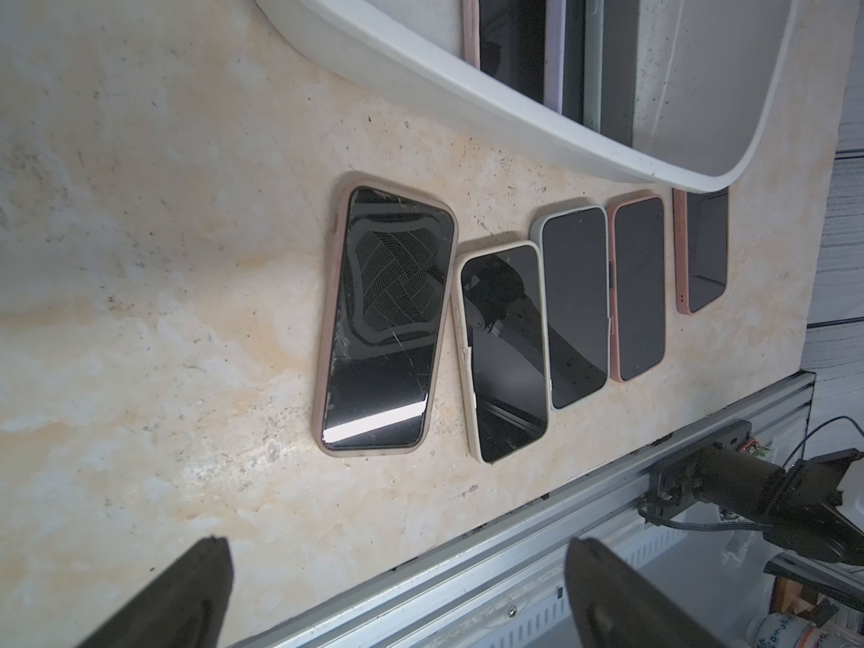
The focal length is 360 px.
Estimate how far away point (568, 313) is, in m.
0.29
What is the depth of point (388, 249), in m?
0.22
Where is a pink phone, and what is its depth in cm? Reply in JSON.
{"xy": [635, 217], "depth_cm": 30.6}
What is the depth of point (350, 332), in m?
0.21
